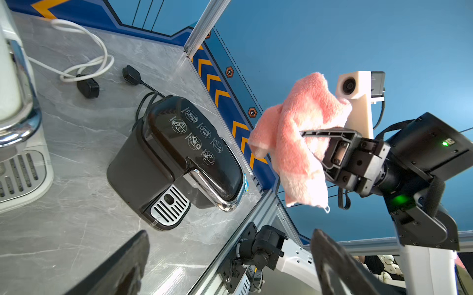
Q: whats closer to the camera the black plug located at (x=87, y=86) or the black coffee machine located at (x=175, y=166)
A: The black coffee machine.
Q: What would you say the width of the black plug located at (x=87, y=86) is?
A: 46 mm.
Q: In the real world, how wide is the black coffee machine located at (x=175, y=166)?
A: 174 mm.
